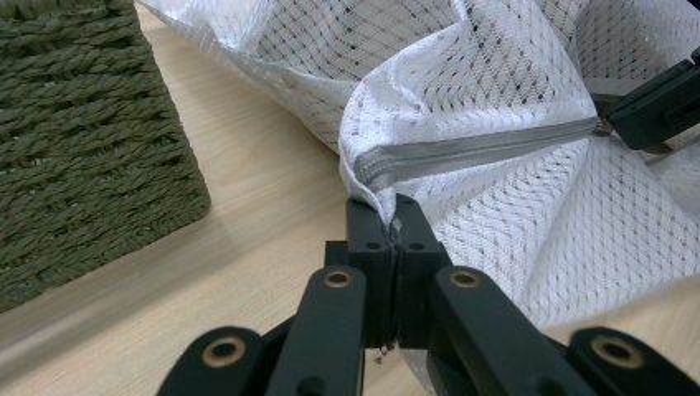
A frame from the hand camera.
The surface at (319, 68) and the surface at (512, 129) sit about 10.1 cm from each other.
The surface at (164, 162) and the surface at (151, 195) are 1.7 cm apart.
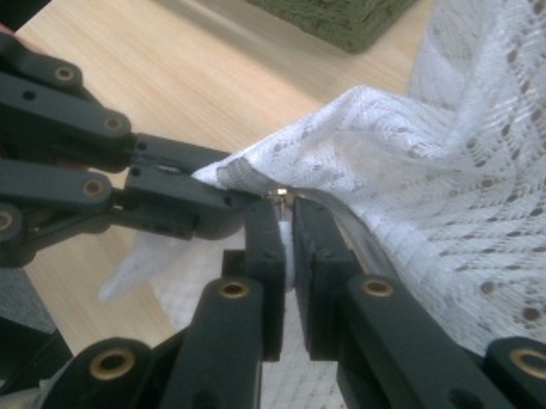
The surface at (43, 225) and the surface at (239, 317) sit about 6.2 cm from each other.
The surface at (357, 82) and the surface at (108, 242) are 16.4 cm apart.
